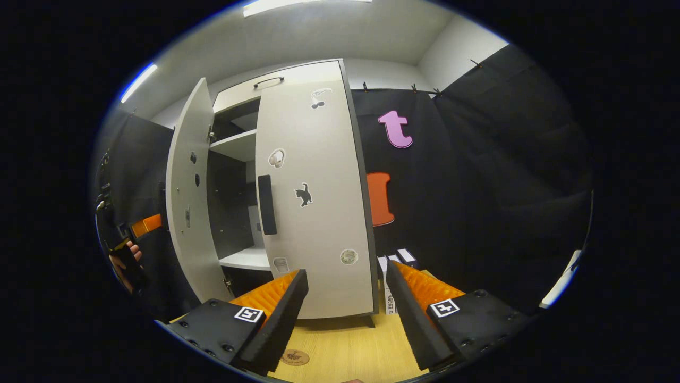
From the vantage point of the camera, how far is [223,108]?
45.1cm

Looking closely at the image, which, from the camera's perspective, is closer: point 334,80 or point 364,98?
point 334,80

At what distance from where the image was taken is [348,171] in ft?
1.31

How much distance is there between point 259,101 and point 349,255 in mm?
646

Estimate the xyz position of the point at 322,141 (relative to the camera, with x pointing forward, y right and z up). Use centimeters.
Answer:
(40.3, -4.6, 15.5)

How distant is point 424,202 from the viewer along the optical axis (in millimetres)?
887

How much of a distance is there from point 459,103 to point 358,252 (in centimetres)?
119.3

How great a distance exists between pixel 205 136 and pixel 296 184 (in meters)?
0.43

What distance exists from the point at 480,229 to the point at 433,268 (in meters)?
0.41

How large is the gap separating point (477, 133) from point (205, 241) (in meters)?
1.42

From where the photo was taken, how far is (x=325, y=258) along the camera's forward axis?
0.39m

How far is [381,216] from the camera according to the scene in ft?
2.90

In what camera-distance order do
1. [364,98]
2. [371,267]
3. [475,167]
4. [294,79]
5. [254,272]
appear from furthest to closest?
[364,98] → [475,167] → [254,272] → [294,79] → [371,267]

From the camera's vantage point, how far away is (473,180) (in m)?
0.78

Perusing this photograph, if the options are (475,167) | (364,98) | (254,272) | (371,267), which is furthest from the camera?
(364,98)

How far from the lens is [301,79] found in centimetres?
43.7

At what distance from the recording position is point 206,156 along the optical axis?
17.49 inches

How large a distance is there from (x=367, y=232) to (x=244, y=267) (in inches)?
17.19

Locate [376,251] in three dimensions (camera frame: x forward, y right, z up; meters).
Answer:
(0.884, 0.204, -0.356)

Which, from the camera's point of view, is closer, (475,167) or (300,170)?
(300,170)

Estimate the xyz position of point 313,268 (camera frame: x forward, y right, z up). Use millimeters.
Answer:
(385, -67, -208)

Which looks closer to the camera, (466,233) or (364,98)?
(466,233)

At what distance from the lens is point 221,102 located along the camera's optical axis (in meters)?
0.45
